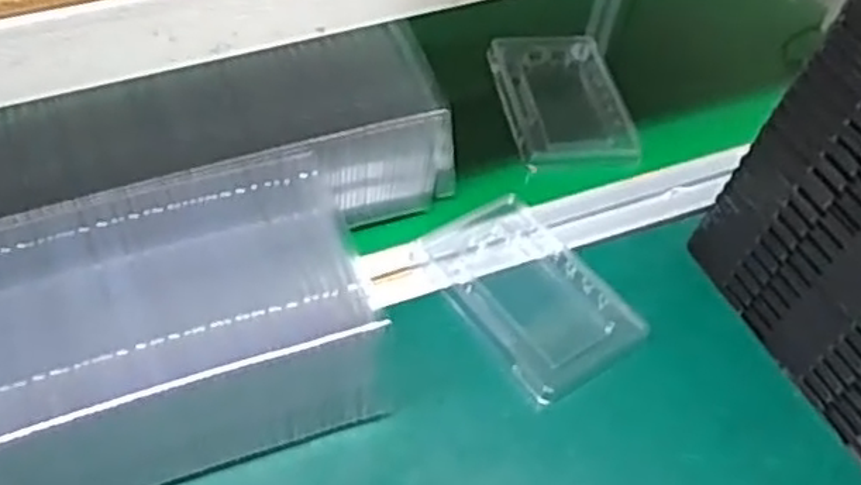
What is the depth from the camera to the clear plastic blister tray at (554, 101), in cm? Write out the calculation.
Edge pixels: (490, 43), (637, 159)
Physical size parallel to the image plane ≈ 13.9 cm
Size in the image = sqrt((637 - 490)^2 + (159 - 43)^2) = 187 px
Focal length ≈ 850 px
Depth = focal length * physical size / size in the image = 850 * 13.9 / 187 = 63.2 cm
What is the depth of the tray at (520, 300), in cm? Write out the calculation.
Edge pixels: (464, 216), (598, 372)
Physical size parallel to the image plane ≈ 12.8 cm
Size in the image = sqrt((598 - 464)^2 + (372 - 216)^2) = 206 px
Depth = focal length * physical size / size in the image = 850 * 12.8 / 206 = 52.8 cm
